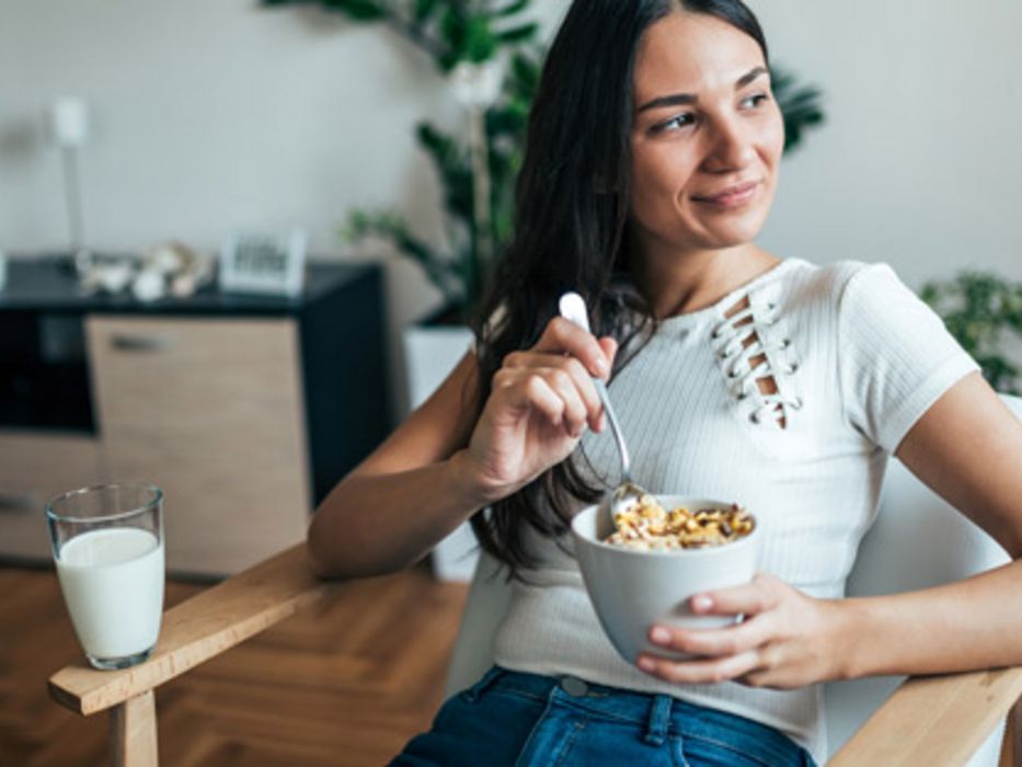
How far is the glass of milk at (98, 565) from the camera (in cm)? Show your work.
Endpoints: (104, 484), (112, 670)
Real span ~ 16.2 cm
Apparent span = sqrt((112 - 104)**2 + (670 - 484)**2) = 186 px
Focal length ~ 1410 px
Distance = focal length * real span / apparent span = 1410 * 16.2 / 186 = 122.8 cm
